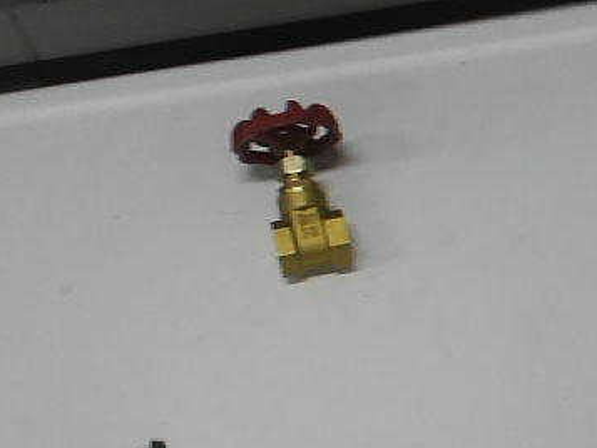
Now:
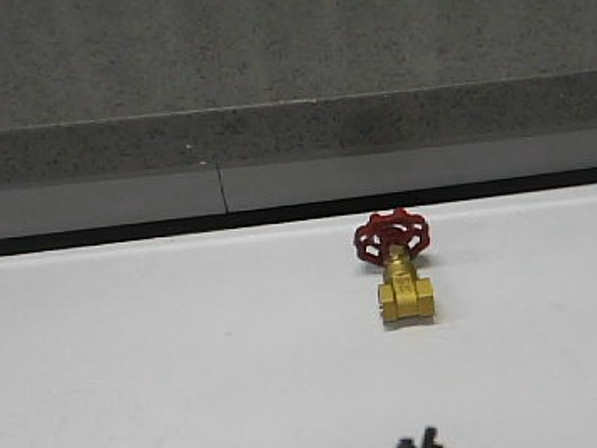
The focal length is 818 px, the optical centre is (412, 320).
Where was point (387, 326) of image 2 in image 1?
[288, 279]
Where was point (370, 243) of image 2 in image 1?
[255, 143]
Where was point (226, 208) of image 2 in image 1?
[36, 55]
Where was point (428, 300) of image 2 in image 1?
[343, 247]
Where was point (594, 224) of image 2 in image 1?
[567, 86]
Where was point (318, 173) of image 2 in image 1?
[168, 6]
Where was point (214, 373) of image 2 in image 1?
[49, 364]
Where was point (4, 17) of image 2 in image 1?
out of view
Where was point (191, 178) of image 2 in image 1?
out of view
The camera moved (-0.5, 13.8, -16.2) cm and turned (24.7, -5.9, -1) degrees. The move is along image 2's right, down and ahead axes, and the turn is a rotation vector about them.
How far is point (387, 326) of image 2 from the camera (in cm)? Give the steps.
In image 1: (288, 279)
Lens distortion: small
With the camera's turn undone = (288, 279) rotated by (-24.7, 5.9, 1) degrees = (366, 645)
Parallax in y = 645 − 326 = 319 px
Pixels from centre = 645 − 320 = 325 px
Depth = (focal length × move down − pixels from centre × move ahead) ÷ parallax = (818 × 13.8 − 325 × (-16.2)) ÷ 319 = (11288.4 − (-5265)) ÷ 319 = 16553.4 ÷ 319 = 51.9 cm
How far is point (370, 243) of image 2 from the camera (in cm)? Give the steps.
In image 1: (255, 143)
Lens distortion: small
With the camera's turn undone = (255, 143) rotated by (-24.7, 5.9, 1) degrees = (342, 500)
Parallax in y = 500 − 243 = 257 px
Pixels from centre = 500 − 320 = 180 px
Depth = (focal length × move down − pixels from centre × move ahead) ÷ parallax = (818 × 13.8 − 180 × (-16.2)) ÷ 257 = (11288.4 − (-2916)) ÷ 257 = 14204.4 ÷ 257 = 55.3 cm
